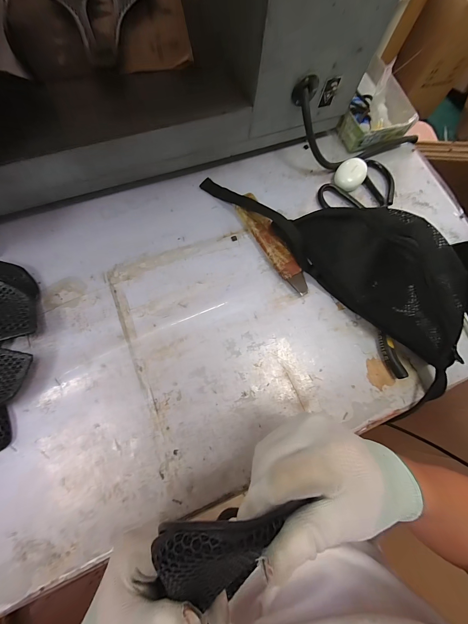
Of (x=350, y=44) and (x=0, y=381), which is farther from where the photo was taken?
(x=350, y=44)

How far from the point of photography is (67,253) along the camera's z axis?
0.358 metres

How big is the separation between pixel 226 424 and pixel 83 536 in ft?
0.643

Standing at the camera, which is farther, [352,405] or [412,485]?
[352,405]

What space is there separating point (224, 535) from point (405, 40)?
204.3cm

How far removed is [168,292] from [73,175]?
0.204 meters

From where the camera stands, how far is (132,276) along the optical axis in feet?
1.184

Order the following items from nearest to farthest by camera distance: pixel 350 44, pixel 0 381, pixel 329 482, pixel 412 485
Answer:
pixel 329 482, pixel 412 485, pixel 0 381, pixel 350 44

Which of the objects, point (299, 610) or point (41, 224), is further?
point (41, 224)

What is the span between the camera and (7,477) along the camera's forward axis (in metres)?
0.286

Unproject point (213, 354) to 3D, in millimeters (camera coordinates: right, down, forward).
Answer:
(-28, 58, 339)

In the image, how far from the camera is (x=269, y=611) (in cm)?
28.9

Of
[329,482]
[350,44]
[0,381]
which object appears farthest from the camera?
[350,44]

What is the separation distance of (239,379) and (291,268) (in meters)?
0.176

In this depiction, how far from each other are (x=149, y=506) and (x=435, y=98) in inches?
88.66

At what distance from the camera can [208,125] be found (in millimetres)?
360

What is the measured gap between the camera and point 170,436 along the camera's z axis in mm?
308

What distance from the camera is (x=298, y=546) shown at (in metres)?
0.149

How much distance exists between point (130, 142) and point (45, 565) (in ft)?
1.705

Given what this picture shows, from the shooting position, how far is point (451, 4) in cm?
107.1

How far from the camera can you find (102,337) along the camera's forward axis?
13.18 inches

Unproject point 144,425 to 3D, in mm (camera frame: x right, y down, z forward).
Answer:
(-113, 143, 309)

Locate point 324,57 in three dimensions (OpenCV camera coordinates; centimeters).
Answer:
(12.0, -33.9, 32.6)
